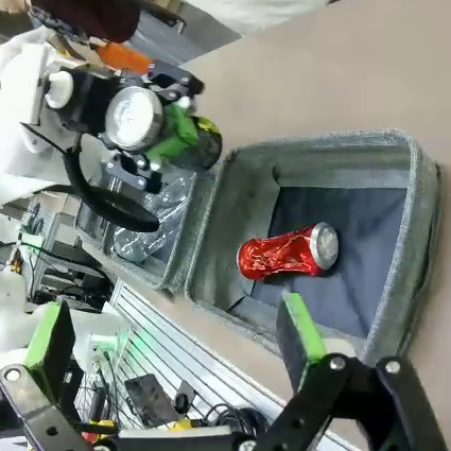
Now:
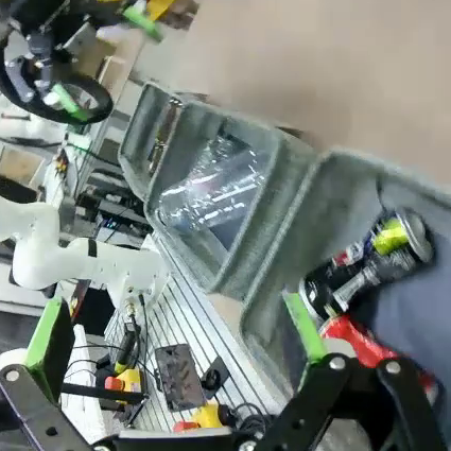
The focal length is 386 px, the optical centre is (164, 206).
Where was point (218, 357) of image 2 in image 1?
[181, 381]
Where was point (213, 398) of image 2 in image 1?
[185, 417]
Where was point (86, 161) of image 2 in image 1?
[40, 259]
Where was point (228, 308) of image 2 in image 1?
[181, 313]
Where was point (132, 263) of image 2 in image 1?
[94, 323]
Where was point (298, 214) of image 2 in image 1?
[216, 201]
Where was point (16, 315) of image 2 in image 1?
out of view
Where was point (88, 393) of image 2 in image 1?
hidden
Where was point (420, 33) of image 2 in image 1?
[293, 69]
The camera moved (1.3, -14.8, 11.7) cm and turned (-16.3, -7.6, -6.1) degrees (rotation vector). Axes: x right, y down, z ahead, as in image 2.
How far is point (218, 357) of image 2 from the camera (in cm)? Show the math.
Match in image 1: (181, 381)
Lens distortion: too large to triangulate
Depth by eye ≈ 73.8 cm
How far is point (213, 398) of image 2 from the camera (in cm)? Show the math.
Match in image 1: (185, 417)
Lens distortion: too large to triangulate
Depth by eye ≈ 70.7 cm
